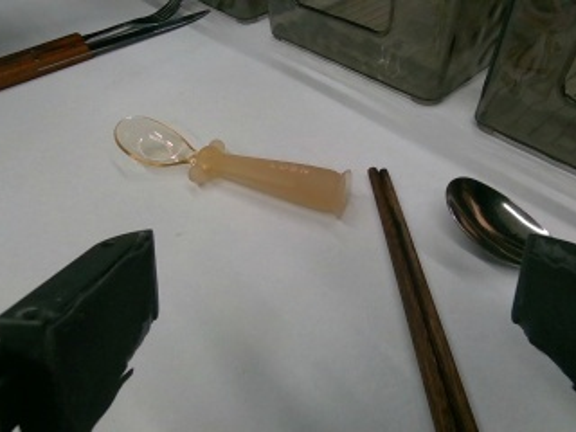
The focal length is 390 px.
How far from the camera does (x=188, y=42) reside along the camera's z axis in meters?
0.309

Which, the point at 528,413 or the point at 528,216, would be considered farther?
the point at 528,216

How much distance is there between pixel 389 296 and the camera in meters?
0.146

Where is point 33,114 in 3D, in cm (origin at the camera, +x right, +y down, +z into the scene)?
(-16.9, -6.7, 26.1)

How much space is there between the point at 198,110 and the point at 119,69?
9.4cm

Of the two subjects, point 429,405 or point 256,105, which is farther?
point 256,105

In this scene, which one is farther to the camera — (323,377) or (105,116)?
(105,116)

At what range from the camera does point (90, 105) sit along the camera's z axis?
0.858ft

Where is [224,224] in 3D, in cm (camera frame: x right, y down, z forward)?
(-2.9, 0.4, 17.9)

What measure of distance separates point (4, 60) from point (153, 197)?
205mm

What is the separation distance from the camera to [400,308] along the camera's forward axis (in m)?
0.142

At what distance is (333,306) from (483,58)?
0.181 m

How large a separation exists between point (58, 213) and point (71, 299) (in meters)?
0.158

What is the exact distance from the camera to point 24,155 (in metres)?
0.232

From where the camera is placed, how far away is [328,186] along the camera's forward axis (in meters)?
0.172

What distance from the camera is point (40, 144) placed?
237 mm

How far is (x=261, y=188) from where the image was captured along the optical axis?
0.186 metres

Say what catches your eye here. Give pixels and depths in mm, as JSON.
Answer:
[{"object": "metal spoon", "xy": [490, 220], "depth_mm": 148}, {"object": "amber plastic spoon", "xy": [254, 168], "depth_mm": 188}]
